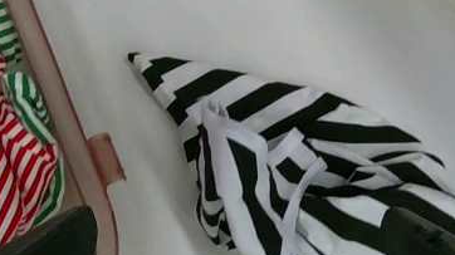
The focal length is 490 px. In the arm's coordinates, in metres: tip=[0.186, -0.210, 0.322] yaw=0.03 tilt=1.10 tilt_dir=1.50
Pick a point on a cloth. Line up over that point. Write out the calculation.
Cloth: at (302, 172)
Where the gripper would land: (180, 249)
Gap right in the image ≈ 0.096 m
Gap up in the image ≈ 0.063 m
Image right, in the arm's axes = (cos(yaw), sin(yaw)) = (cos(0.03), sin(0.03)) = (1.000, 0.030)
Image up, in the arm's axes = (-sin(yaw), cos(yaw)) = (-0.030, 1.000)
Move = gap right * image right + gap up * image up = 0.096 * (1.000, 0.030) + 0.063 * (-0.030, 1.000) = (0.094, 0.066) m
Goal = tip + move = (0.186, -0.210) + (0.094, 0.066) = (0.280, -0.144) m
Length of the move = sqrt(0.094^2 + 0.066^2) = 0.115 m
Lined up before the move (within 0.02 m)? 0.115 >= 0.02, so no
